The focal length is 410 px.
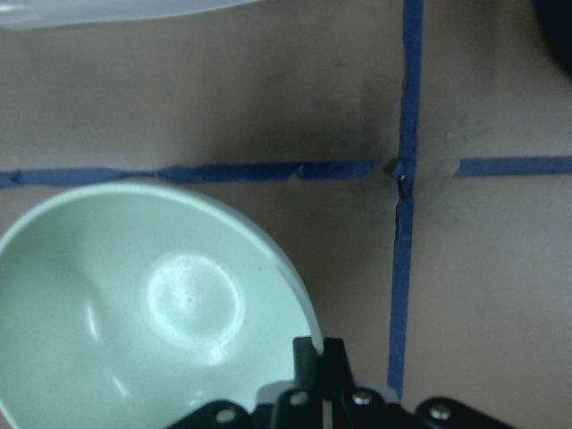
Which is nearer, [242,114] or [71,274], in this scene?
[71,274]

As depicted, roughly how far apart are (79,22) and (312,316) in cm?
18.5

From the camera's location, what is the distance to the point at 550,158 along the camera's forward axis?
225 mm

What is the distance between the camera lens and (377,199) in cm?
23.0

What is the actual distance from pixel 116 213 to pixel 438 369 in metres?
0.209

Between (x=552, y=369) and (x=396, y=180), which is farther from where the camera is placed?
(x=552, y=369)

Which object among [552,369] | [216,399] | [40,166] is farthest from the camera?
[552,369]

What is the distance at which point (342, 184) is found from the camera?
22.8 centimetres

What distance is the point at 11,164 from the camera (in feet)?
0.736

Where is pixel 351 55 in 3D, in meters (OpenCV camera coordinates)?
(0.031, -0.080, 0.212)

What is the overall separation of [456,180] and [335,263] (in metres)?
0.081

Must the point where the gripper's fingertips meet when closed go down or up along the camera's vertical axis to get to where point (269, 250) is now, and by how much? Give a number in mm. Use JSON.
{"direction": "up", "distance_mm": 46}

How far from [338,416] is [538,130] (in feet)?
0.622

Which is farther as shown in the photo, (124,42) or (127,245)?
(124,42)

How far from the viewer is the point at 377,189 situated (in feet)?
0.751

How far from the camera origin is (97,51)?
0.210 metres

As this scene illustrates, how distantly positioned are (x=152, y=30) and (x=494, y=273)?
23.0 centimetres

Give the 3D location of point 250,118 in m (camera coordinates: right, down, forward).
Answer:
(-0.022, -0.049, 0.219)

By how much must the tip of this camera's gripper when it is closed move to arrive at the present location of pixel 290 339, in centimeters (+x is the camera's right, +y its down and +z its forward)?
(-1.1, -0.4, 2.0)

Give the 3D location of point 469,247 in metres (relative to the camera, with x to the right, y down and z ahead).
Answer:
(0.102, 0.020, 0.237)

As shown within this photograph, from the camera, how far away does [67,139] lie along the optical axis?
0.726 feet

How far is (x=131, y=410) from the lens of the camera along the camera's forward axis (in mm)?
195

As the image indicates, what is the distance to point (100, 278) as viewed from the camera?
7.67 inches

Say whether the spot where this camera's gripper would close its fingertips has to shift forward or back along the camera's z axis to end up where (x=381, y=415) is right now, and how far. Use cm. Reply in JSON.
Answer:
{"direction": "back", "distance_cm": 5.4}

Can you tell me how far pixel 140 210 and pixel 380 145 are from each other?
127 millimetres

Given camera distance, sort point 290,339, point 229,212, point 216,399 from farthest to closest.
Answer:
point 216,399 → point 290,339 → point 229,212

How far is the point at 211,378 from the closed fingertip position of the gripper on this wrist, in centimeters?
7.2
